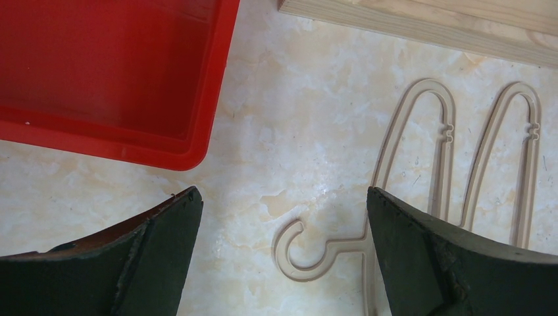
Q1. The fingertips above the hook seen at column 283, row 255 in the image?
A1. Yes.

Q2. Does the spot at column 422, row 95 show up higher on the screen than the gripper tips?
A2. Yes.

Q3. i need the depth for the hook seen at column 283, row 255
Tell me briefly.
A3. Maybe 13.0 in.

